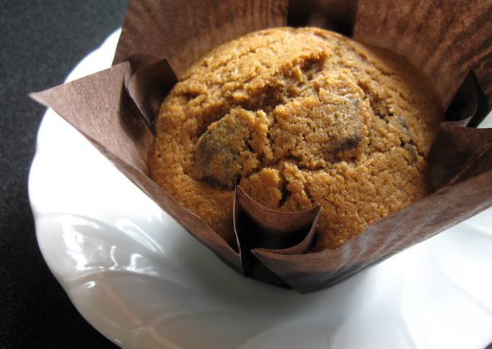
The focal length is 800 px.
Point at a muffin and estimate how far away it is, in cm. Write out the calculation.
Position in the image: (297, 132)
Opposite edges: (155, 134), (438, 127)
Size in pixels = sqrt((438 - 155)^2 + (134 - 127)^2) = 283 px
Physical size ≈ 7.0 cm
Distance = focal length * physical size / size in pixels = 800 * 7.0 / 283 = 19.8 cm
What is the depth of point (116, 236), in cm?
21.4
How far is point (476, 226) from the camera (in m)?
0.218
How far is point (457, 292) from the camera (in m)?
0.205
